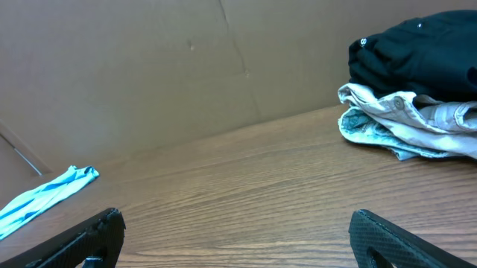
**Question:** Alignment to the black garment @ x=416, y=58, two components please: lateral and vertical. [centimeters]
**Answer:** 23.1 right; 3.1 up

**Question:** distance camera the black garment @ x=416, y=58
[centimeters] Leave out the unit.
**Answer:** 30.9

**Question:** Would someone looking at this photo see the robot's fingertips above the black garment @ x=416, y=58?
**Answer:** no

